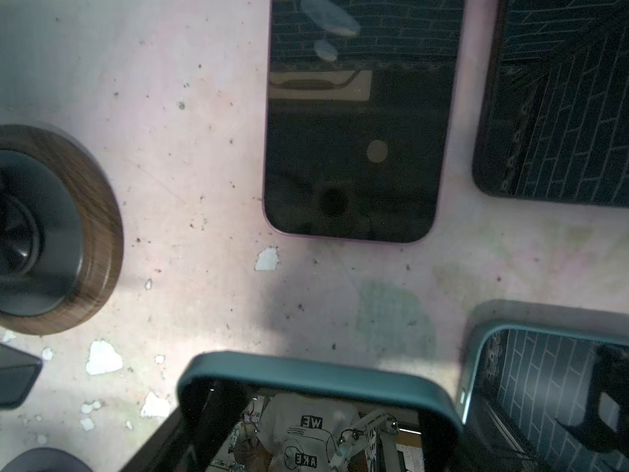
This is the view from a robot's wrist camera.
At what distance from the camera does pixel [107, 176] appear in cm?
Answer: 12.2 centimeters
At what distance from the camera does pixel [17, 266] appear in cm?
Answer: 11.4 centimeters
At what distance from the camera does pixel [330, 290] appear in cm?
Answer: 12.0 centimeters
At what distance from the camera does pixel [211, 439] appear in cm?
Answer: 6.5 centimeters
